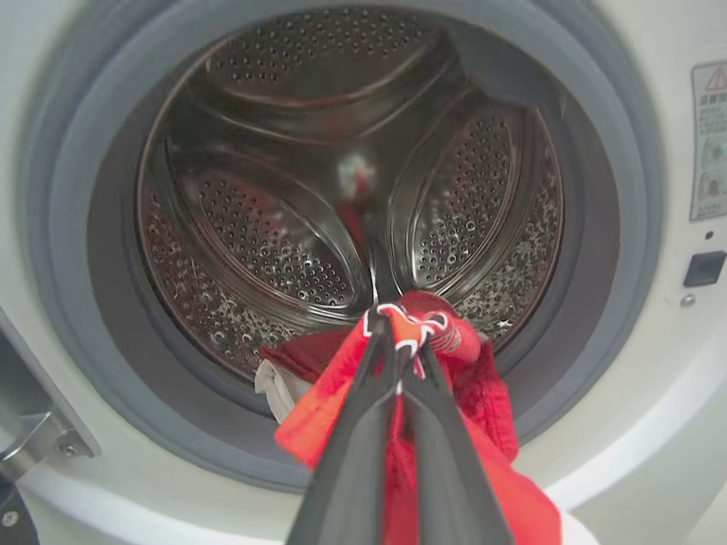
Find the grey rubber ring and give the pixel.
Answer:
[58, 227]

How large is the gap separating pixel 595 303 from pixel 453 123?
13.50 inches

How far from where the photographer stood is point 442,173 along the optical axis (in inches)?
20.48

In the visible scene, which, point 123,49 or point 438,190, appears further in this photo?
point 438,190

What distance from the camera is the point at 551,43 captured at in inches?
6.03

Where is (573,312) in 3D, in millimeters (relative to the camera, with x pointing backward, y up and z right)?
(-229, -26, 136)

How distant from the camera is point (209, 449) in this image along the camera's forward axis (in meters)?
0.25

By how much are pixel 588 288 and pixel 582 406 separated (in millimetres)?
94

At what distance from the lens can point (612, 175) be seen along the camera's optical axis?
6.74 inches

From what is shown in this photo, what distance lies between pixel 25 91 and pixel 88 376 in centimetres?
14.6

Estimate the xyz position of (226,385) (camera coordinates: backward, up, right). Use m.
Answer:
(-0.288, -0.088, -0.105)

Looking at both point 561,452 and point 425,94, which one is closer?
point 561,452

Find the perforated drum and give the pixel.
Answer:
(270,241)

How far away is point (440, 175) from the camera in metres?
0.52

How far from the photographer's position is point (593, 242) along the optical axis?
8.09 inches

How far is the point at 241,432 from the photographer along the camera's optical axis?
0.25m

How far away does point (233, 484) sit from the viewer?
0.27 m

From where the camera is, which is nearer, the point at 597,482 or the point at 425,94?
the point at 597,482

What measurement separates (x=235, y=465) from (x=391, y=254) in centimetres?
37.9
